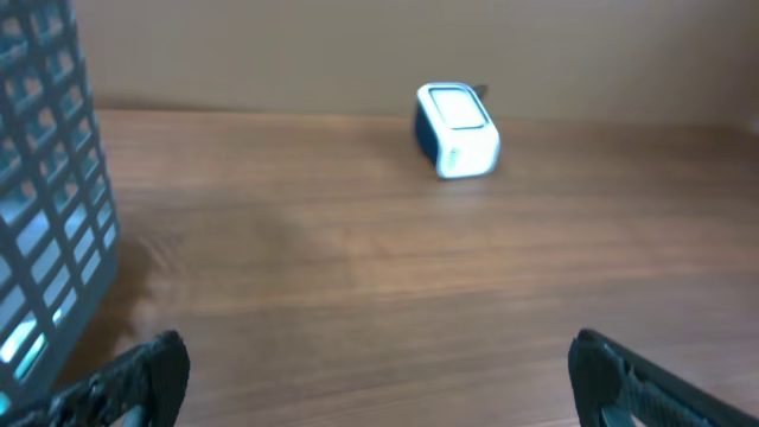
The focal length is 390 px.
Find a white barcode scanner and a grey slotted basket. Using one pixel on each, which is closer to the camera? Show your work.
White barcode scanner: at (457, 132), depth: about 50.8 cm
Grey slotted basket: at (59, 225), depth: about 23.8 cm
Depths: 23.8 < 50.8
Answer: grey slotted basket
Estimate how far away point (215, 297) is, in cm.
33.8
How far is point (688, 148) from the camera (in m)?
0.719
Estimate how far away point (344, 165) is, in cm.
52.6
